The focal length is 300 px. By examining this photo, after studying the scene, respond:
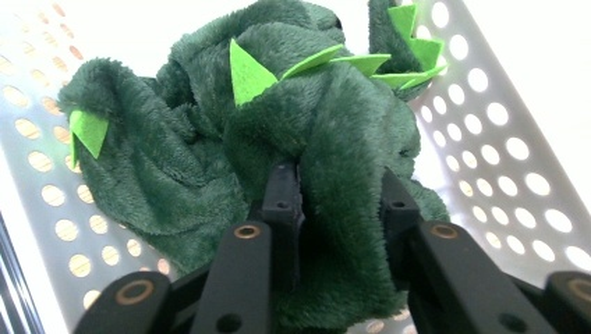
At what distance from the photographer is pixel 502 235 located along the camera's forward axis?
13.7cm

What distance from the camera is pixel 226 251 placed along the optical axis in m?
0.064

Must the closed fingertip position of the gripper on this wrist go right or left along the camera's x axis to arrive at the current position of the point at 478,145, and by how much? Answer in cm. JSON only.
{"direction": "right", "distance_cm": 6.7}

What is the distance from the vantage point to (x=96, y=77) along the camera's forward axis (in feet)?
0.389

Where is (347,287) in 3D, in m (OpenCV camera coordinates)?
(0.013, 0.031, 0.078)

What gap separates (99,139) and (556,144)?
163 millimetres

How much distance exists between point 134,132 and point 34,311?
0.070 meters

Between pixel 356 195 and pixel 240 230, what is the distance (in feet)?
0.097

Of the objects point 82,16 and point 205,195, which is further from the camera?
point 82,16

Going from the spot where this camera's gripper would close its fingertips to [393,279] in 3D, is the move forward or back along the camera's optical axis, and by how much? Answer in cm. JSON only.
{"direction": "back", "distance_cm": 3.8}

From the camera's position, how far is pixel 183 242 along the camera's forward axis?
0.136 meters

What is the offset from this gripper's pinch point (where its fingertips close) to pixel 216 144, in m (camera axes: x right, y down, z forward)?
(-0.048, -0.019, 0.034)

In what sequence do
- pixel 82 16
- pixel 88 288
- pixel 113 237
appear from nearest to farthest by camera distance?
pixel 88 288 < pixel 113 237 < pixel 82 16

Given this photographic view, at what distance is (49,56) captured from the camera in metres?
0.144

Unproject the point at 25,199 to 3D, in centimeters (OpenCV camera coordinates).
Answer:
(-9.1, 1.1, 10.1)

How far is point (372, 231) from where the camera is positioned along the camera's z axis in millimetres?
75

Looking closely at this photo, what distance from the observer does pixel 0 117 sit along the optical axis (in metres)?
0.106

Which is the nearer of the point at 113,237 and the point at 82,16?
the point at 113,237

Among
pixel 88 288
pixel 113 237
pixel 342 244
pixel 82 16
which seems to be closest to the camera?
pixel 342 244

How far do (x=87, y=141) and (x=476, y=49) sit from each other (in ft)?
0.484

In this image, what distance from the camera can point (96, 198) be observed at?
0.409 ft

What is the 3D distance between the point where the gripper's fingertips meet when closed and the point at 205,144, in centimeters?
6.7

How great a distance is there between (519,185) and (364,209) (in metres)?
0.078

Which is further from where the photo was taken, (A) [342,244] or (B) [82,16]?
(B) [82,16]

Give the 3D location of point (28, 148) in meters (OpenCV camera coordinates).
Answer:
(-0.099, -0.007, 0.111)

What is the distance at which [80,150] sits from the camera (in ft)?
0.389
